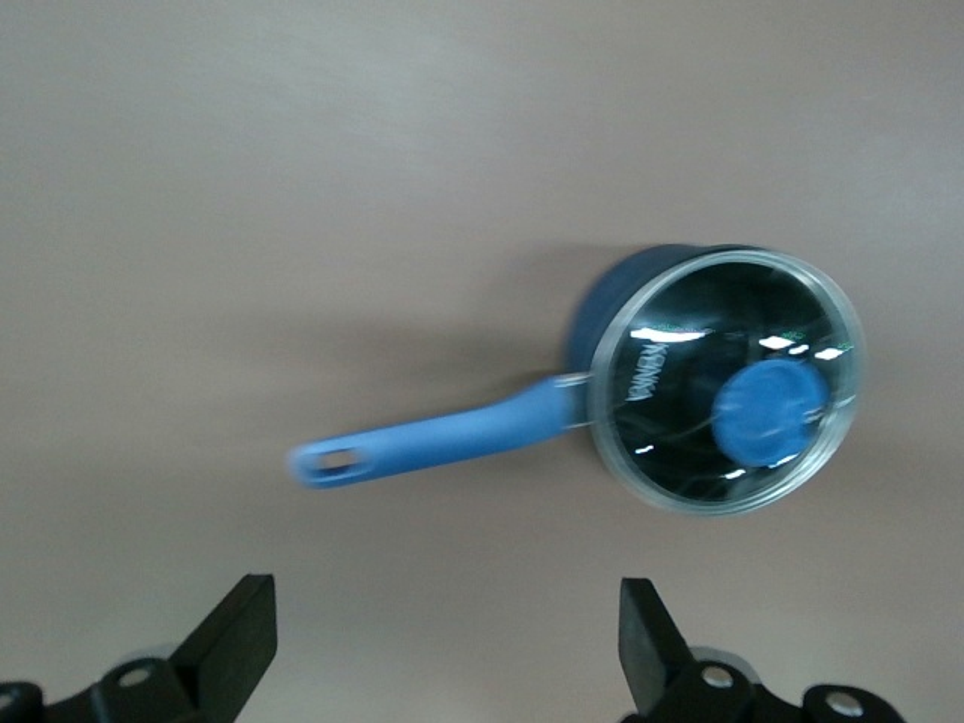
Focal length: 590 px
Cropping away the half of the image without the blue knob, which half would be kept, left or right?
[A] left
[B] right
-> B
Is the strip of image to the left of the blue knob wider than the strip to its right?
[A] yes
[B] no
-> A
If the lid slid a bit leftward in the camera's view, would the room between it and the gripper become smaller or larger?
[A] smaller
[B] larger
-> A
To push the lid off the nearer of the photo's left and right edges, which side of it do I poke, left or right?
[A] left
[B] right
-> A
